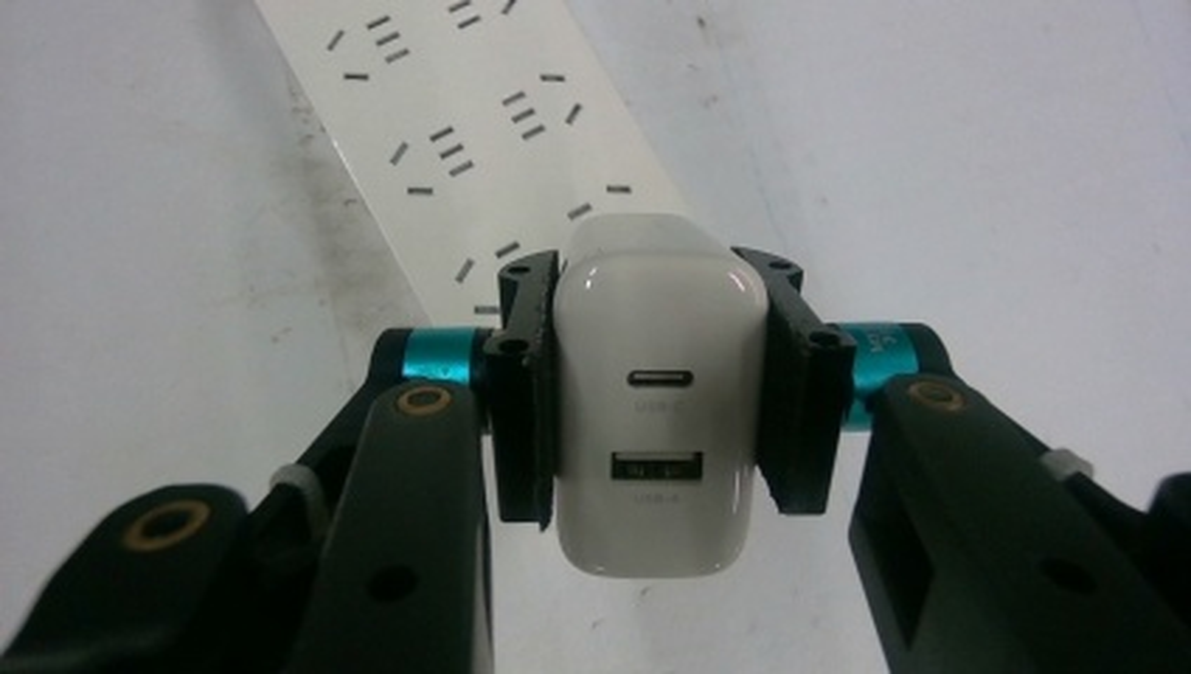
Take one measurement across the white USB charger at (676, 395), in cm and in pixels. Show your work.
Physical span ≈ 3.0 cm
Endpoints: (560, 395), (757, 395)
Span in the image = 757 − 560 = 197 px
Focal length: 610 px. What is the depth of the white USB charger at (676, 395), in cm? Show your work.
Depth = focal length × physical span / span in the image = 610 × 3.0 / 197 = 9.3 cm
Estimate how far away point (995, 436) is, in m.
0.067
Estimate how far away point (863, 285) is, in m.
0.224
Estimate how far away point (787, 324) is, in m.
0.087
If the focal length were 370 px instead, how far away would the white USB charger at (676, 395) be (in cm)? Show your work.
Depth = focal length × physical span / span in the image = 370 × 3.0 / 197 = 5.6 cm
